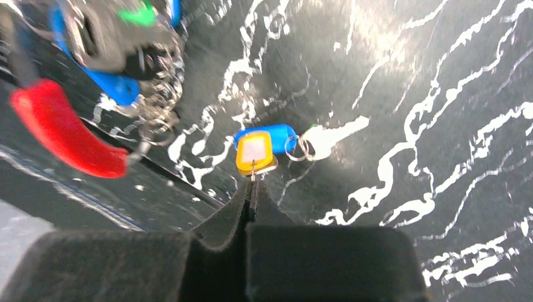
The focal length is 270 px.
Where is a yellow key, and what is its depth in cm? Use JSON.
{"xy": [256, 148], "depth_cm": 16.7}
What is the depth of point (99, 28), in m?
0.102
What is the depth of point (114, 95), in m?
0.120
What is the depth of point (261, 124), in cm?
20.8
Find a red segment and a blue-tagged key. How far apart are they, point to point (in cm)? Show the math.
Red segment: pixel (39, 102), depth ≈ 9.4 cm
Blue-tagged key: pixel (282, 133), depth ≈ 20.1 cm
Offset in the image plane ≈ 9.1 cm
Depth offset = 20.1 - 9.4 = 10.7 cm
Distance = √(offset in the image plane² + depth offset²) = √(9.1² + 10.7²) = 14.0 cm
